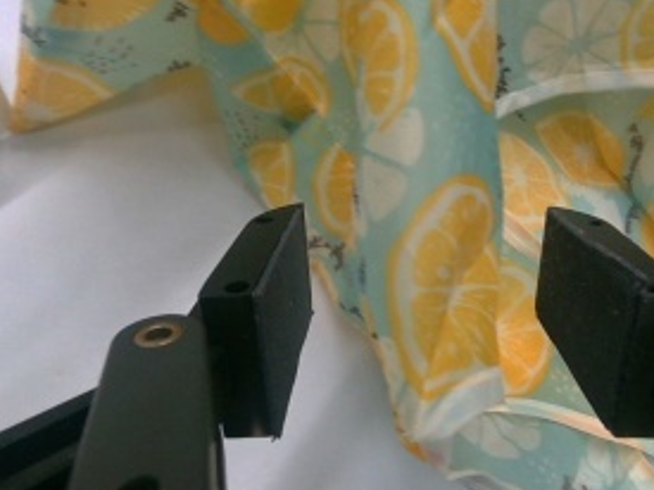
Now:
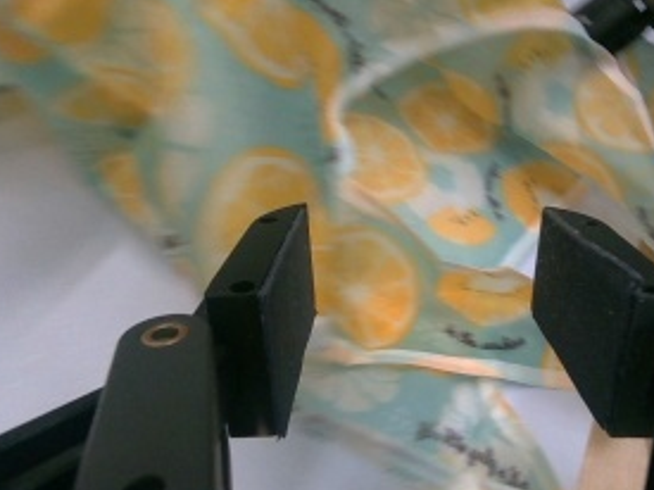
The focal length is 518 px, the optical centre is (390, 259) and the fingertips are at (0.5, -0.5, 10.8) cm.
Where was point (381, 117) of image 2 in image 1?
[525, 141]
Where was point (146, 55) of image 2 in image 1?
[321, 48]
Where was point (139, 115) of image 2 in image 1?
[306, 108]
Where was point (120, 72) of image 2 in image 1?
[298, 63]
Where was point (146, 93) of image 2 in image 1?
[314, 87]
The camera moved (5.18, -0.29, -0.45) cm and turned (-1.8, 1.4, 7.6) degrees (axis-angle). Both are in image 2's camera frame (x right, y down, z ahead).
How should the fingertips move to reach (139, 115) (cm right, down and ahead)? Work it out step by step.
Match in image 1: (306, 108)
Lens distortion: small
With the camera's turn undone = (306, 108) rotated by (1.8, -1.4, -7.6) degrees = (272, 103)
Shift in x = 272 - 139 = 133 px
Pixels from centre = 272 - 390 = -118 px
Depth = (focal length * move right - pixels from centre * move ahead) / shift = (518 * 5.18 - (-118) * (-0.45)) / 133 = (2683.24 - 53.1) / 133 = 2630.14 / 133 = 19.8 cm
Right of the camera = (x - centre x) * depth / focal length = (139 - 390) * 19.8 / 518 = -9.6 cm
Down from the camera = (y - centre y) * depth / focal length = (115 - 259) * 19.8 / 518 = -5.5 cm
Offset = (right, down, depth) - fingertips = (-9.6, -5.5, 19.8) - (0.5, -0.5, 10.8) = (-10.1, -5.0, 9.0) cm
Would closing now pinch that exact spot? no
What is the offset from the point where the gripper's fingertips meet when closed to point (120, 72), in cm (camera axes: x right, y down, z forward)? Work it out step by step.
Match in image 1: (298, 63)
Lens distortion: small
With the camera's turn undone = (298, 63) rotated by (1.8, -1.4, -7.6) degrees = (257, 58)
Shift in x = 257 - 120 = 137 px
Pixels from centre = 257 - 390 = -133 px
Depth = (focal length * move right - pixels from centre * move ahead) / shift = (518 * 5.18 - (-133) * (-0.45)) / 137 = (2683.24 - 59.85) / 137 = 2623.39 / 137 = 19.1 cm
Right of the camera ≈ -10.1 cm
Down from the camera ≈ -7.0 cm
Offset = (right, down, depth) - fingertips = (-10.1, -7.0, 19.1) - (0.5, -0.5, 10.8) = (-10.6, -6.5, 8.3) cm
Would closing now pinch that exact spot? no
